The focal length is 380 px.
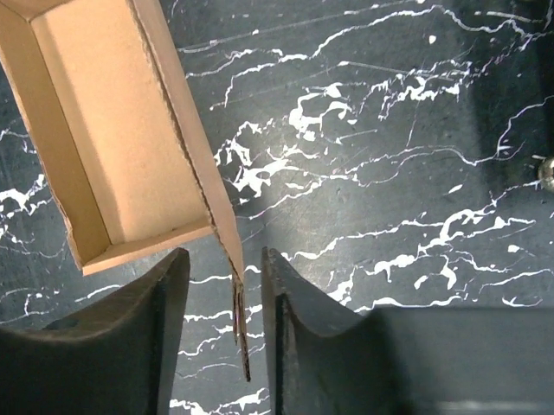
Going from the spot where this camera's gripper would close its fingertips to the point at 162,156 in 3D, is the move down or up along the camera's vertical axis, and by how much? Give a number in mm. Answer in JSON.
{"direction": "up", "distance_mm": 54}

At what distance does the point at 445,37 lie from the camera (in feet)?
0.863

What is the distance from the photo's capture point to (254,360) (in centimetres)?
27.2

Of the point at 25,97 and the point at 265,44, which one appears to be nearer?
the point at 25,97

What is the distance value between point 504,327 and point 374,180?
0.240 m

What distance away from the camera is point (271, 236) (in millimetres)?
266

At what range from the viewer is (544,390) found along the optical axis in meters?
0.031

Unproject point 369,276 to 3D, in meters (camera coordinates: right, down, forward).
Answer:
(0.064, 0.049, 0.273)

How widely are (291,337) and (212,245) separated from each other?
0.204 m

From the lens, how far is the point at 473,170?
0.271 meters

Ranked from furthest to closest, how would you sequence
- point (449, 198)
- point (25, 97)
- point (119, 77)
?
point (449, 198) → point (119, 77) → point (25, 97)

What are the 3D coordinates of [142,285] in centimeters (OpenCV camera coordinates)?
(-3.6, 2.1, 9.6)

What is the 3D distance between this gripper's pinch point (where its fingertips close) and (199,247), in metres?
0.122

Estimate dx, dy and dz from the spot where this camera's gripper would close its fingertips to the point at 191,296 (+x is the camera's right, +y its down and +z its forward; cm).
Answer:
(-4.0, 4.5, 11.8)

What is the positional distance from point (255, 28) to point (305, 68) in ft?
0.141

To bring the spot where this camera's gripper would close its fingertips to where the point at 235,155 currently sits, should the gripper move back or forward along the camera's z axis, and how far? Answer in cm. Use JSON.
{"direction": "forward", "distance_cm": 11.2}

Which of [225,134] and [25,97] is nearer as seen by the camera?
[25,97]

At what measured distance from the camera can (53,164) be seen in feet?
0.702

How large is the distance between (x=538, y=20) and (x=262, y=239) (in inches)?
9.26

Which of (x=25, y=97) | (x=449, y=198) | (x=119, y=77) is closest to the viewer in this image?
(x=25, y=97)

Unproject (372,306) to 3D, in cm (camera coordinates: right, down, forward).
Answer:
(6.7, 7.1, 27.5)

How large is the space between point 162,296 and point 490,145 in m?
0.258

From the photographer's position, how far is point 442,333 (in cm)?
3.3

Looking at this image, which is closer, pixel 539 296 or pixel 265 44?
pixel 265 44

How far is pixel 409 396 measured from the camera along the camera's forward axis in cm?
3.1

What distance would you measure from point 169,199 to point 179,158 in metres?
0.029

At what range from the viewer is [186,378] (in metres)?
0.270
